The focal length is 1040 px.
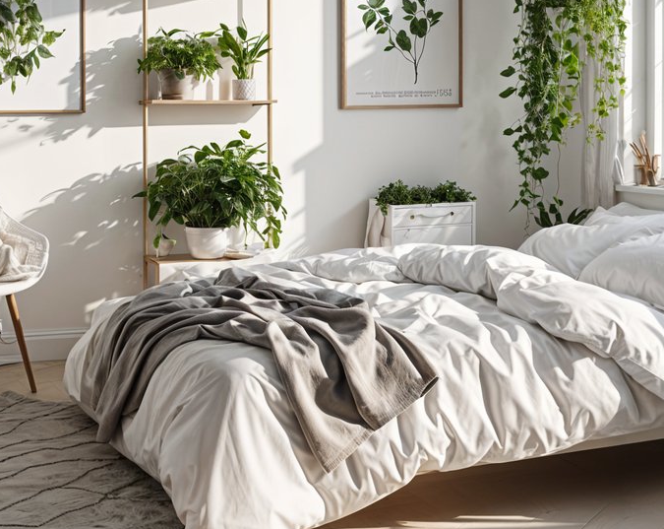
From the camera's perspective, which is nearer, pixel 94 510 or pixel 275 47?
pixel 94 510

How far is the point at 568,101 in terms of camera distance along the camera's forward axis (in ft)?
16.6

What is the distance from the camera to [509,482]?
346 cm

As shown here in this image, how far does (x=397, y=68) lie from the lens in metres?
5.33

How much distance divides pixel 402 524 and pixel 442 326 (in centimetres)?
59

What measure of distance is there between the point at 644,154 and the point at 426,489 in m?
2.26

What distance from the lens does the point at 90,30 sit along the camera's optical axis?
192 inches

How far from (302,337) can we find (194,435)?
45cm

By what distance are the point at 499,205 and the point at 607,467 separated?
227 centimetres

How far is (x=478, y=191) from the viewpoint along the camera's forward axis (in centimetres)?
560

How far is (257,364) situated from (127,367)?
722mm

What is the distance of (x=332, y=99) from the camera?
17.3ft

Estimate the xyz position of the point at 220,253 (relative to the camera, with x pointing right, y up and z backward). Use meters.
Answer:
(-0.51, 0.05, -4.85)

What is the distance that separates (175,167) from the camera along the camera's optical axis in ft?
16.1

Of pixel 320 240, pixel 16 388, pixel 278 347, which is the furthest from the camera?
pixel 320 240

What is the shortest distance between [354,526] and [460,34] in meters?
3.09

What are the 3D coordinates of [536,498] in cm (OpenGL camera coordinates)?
(64, -73, -330)

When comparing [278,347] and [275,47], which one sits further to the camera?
[275,47]

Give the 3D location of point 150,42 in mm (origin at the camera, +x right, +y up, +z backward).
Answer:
(-864, 1050, -4892)

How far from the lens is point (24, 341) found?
4409mm

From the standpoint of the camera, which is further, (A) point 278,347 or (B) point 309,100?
(B) point 309,100

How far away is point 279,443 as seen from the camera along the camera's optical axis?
271 cm

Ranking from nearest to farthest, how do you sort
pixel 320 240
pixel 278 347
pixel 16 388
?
pixel 278 347 → pixel 16 388 → pixel 320 240
